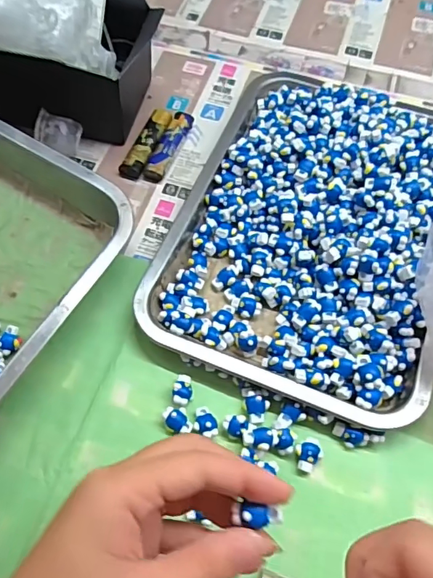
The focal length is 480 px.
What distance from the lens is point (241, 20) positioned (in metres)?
0.558

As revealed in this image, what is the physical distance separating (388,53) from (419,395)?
1.264 ft

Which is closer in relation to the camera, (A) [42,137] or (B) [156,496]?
(B) [156,496]

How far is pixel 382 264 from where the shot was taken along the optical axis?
0.358 m

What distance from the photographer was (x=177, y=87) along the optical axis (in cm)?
49.8

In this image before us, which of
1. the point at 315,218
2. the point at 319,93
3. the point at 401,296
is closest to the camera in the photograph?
the point at 401,296

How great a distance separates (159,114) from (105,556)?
392mm

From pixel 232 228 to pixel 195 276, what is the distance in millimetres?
54

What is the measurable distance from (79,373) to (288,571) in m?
0.186

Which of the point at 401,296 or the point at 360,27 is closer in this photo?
the point at 401,296

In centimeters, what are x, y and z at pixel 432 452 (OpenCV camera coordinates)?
(14.2, 11.0, 32.7)

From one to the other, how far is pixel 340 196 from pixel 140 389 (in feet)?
0.722

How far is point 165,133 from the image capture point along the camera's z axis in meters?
0.448

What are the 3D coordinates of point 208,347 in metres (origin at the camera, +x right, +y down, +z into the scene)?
(-0.006, 0.042, 0.339)

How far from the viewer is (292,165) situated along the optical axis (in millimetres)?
408

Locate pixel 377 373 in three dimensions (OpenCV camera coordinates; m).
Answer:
(0.103, 0.056, 0.319)

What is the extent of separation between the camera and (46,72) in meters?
0.442

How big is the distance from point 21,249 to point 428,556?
1.109 feet

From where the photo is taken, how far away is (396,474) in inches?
12.46

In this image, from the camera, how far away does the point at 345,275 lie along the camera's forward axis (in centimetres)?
36.3

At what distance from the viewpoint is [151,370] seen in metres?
0.337

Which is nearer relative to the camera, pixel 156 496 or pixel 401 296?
pixel 156 496

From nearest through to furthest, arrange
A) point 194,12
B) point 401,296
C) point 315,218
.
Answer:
point 401,296 → point 315,218 → point 194,12
